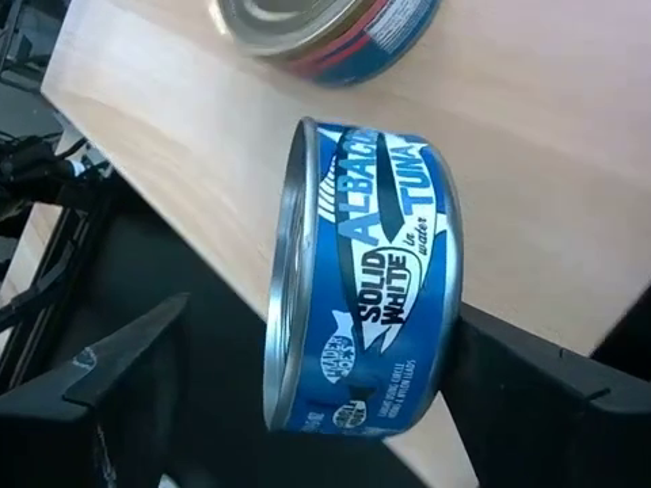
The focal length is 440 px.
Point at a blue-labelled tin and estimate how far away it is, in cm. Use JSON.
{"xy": [368, 259], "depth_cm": 8.6}
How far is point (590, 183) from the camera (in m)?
0.125
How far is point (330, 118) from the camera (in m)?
0.184
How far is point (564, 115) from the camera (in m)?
0.131
